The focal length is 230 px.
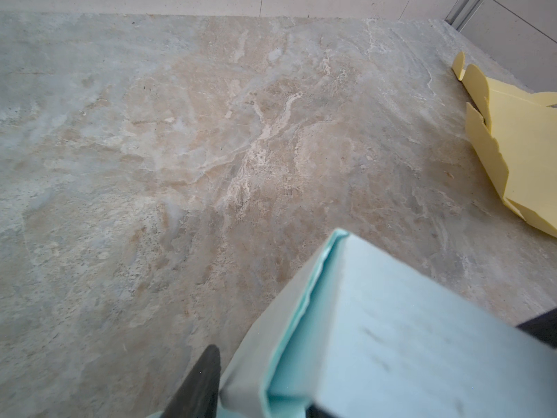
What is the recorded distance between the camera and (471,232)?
9.12 inches

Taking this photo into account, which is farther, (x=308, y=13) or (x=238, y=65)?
(x=308, y=13)

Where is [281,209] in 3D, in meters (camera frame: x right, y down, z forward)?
(0.001, 0.001, 0.188)

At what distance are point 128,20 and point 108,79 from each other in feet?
0.35

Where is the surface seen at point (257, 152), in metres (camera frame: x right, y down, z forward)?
(-0.020, -0.047, 0.213)

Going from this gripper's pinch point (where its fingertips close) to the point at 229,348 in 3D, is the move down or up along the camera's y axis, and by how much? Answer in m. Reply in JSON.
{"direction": "down", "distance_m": 0.019}

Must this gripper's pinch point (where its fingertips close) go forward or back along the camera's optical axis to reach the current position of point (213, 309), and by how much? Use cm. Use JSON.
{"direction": "forward", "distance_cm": 4.6}

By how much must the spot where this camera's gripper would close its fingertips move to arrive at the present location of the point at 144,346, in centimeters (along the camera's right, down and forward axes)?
(-6.5, 1.4, 2.8)

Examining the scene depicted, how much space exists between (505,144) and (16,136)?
0.51 m

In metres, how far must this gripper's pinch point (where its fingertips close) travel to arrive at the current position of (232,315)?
0.05

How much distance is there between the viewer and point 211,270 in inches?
5.87

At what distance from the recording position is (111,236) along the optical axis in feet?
0.47

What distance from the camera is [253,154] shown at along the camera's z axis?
21.0 centimetres

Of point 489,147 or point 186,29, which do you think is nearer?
point 489,147

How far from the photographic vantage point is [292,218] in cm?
18.6

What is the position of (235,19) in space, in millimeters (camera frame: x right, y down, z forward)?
(-61, -238, 325)

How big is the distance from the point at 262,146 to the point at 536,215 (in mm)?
250

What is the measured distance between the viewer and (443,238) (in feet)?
0.71

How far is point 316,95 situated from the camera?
0.28 m

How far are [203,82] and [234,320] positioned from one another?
0.719 feet

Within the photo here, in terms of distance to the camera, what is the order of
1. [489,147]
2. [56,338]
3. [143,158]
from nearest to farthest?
[56,338], [143,158], [489,147]

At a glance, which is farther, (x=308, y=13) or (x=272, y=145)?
(x=308, y=13)

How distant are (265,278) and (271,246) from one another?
23 mm

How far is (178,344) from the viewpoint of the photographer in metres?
0.12

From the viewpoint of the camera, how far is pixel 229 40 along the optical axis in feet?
0.97

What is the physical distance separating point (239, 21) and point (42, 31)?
0.22 metres

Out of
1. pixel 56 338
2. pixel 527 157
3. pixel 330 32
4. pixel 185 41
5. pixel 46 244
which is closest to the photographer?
pixel 56 338
